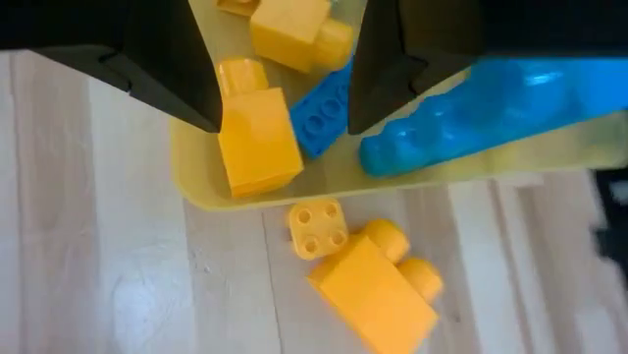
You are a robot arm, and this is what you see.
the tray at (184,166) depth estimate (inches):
7.4
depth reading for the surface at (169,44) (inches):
2.9
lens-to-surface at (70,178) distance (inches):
6.8
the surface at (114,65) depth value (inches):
2.5
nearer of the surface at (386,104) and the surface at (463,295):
surface at (386,104)
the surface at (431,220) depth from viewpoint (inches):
8.8
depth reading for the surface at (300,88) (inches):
8.4
